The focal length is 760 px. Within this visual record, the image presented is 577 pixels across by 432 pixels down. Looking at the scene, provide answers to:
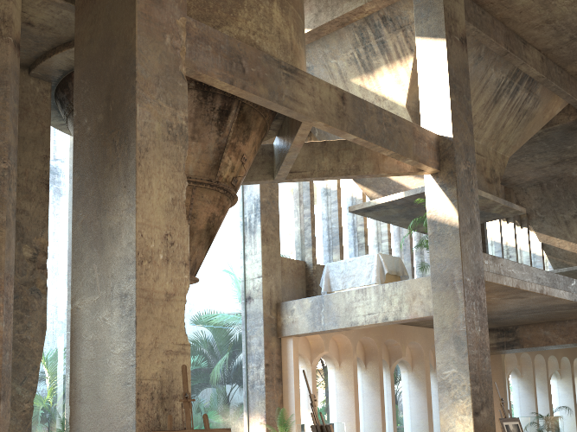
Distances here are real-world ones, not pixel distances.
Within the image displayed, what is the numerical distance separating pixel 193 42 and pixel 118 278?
3468mm

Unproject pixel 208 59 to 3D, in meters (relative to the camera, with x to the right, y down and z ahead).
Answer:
(-0.95, -1.87, 9.39)

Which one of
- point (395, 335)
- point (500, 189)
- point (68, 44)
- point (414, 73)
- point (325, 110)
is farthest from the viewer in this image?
point (500, 189)

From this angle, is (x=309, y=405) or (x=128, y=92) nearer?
(x=128, y=92)

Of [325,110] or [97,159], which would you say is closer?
[97,159]

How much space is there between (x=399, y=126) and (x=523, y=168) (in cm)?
1178

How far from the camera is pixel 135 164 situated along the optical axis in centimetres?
712

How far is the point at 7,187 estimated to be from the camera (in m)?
7.66

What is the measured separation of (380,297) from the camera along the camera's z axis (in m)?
13.9

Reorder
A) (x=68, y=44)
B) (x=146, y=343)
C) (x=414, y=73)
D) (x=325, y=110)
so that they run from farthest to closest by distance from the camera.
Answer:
(x=414, y=73) → (x=325, y=110) → (x=68, y=44) → (x=146, y=343)

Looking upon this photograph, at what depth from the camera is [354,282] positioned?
1516cm

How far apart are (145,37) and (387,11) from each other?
8.49 metres

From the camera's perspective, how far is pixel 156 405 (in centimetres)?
667

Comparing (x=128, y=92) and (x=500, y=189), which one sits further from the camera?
(x=500, y=189)

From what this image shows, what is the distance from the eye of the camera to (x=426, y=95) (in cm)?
1352

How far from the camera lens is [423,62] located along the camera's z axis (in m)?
13.7

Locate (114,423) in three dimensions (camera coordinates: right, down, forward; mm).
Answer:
(-1565, 1866, 6683)

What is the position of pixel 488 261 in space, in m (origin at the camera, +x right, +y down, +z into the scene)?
(3.58, 0.82, 13.61)

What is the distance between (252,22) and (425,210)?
7.99 meters

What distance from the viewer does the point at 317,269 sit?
17007 millimetres

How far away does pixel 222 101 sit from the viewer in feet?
34.5

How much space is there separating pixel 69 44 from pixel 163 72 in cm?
292

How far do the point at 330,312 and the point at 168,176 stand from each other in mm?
7843
